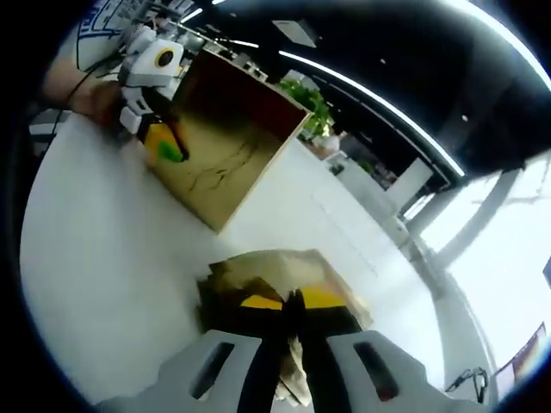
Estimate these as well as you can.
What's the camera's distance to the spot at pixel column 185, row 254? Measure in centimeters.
Depth: 14.8 cm.
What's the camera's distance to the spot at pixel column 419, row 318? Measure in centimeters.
Depth: 40.1 cm.
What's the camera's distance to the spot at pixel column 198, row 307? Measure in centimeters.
Depth: 12.1 cm.
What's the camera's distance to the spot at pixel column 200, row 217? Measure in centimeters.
Depth: 18.9 cm.
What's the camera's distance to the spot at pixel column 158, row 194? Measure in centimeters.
Depth: 16.7 cm.
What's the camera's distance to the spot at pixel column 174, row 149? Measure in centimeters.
Depth: 15.4 cm.
